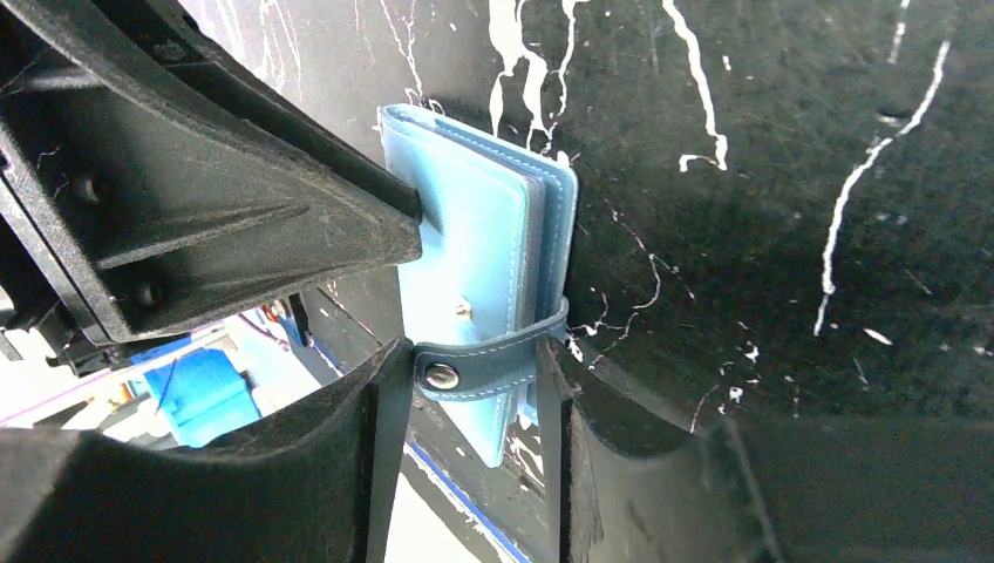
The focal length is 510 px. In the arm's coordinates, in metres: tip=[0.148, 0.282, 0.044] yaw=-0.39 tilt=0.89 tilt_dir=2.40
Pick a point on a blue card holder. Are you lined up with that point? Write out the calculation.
Blue card holder: pixel (484, 280)
Spot straight below the gripper: (471, 346)
Gap right in the picture ≈ -0.006 m, ignoring height (the point only appears right of the landing spot because of the viewpoint)
Gap up in the picture ≈ 0.015 m
Picture right, in the arm's axes = (cos(yaw), sin(yaw)) = (cos(-0.39), sin(-0.39)) = (0.925, -0.380)
Picture up, in the arm's axes = (-sin(yaw), cos(yaw)) = (0.380, 0.925)
Move = gap right * picture right + gap up * picture up = -0.006 * (0.925, -0.380) + 0.015 * (0.380, 0.925) = (0.000, 0.016) m
Goal = tip + move = (0.148, 0.282) + (0.000, 0.016) = (0.148, 0.298) m
Distance to move = sqrt(0.000^2 + 0.016^2) = 0.016 m
Lined up (within 0.02 m)? 0.016 < 0.02, so yes
